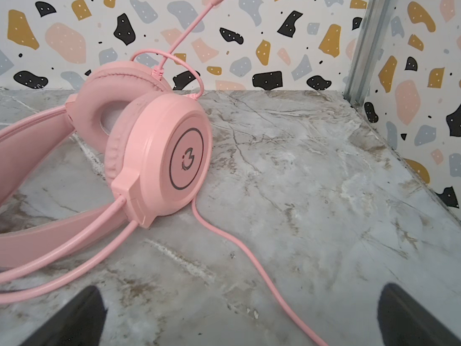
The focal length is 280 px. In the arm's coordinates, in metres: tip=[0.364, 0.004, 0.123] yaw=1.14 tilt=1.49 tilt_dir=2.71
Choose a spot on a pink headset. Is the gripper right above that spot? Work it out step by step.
Pink headset: pixel (157, 144)
Where the gripper would land: below the picture
Offset right in the picture ≈ -0.059 m
Offset up in the picture ≈ 0.121 m
Picture right, in the arm's axes = (cos(yaw), sin(yaw)) = (cos(1.14), sin(1.14)) = (0.418, 0.909)
Picture up, in the arm's axes = (-sin(yaw), cos(yaw)) = (-0.909, 0.418)
Move = offset right · picture right + offset up · picture up = -0.059 · (0.418, 0.909) + 0.121 · (-0.909, 0.418) = (-0.135, -0.003) m
New position = tip + move = (0.364, 0.004) + (-0.135, -0.003) = (0.229, 0.001) m
Distance to move = √((-0.135)² + (-0.003)²) = 0.135 m
Lined up (within 0.02 m)? 0.135 ≥ 0.02, so no
